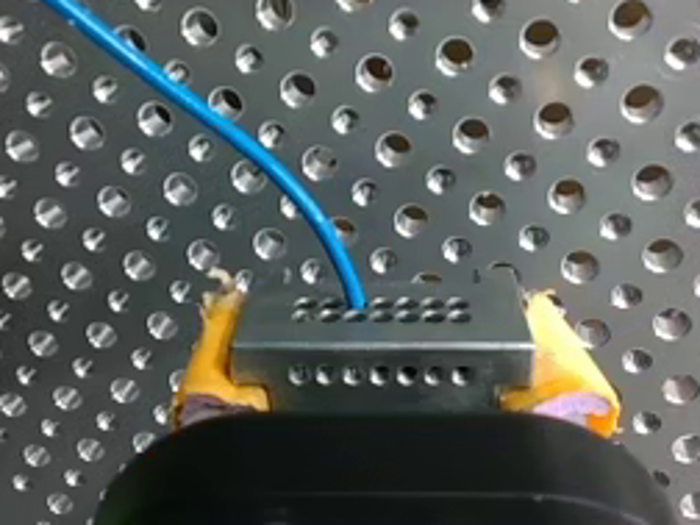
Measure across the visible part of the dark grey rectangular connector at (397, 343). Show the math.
True span ≈ 4.3 cm
Endpoints: (234, 343), (531, 343)
Apparent span = 531 - 234 = 297 px
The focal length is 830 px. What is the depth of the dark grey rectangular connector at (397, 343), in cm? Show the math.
Distance = focal length * true span / apparent span = 830 * 4.3 / 297 = 12.0 cm
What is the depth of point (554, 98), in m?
0.200
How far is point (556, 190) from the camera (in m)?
0.213
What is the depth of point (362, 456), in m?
0.086
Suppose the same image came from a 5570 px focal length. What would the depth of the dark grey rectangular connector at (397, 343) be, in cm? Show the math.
Distance = focal length * true span / apparent span = 5570 * 4.3 / 297 = 80.6 cm
